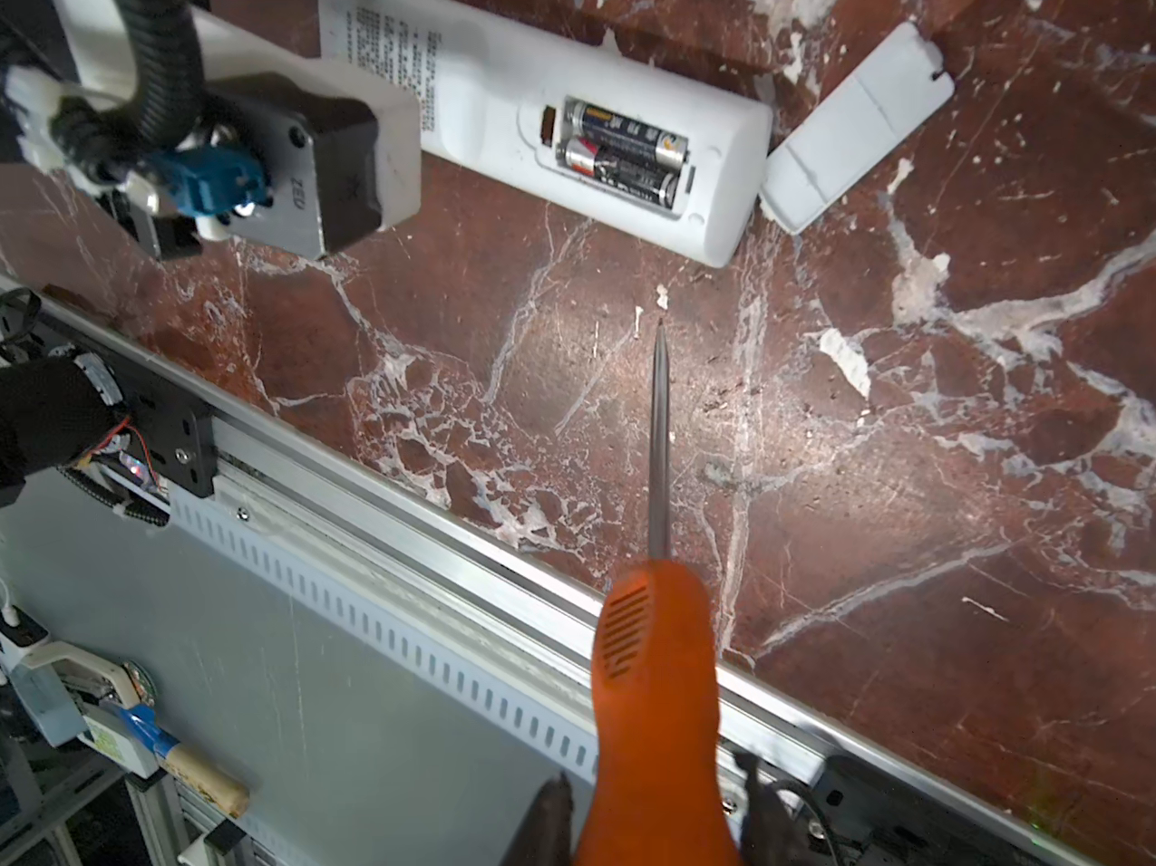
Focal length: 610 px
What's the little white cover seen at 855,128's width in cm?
2.5
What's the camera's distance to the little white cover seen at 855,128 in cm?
19.2
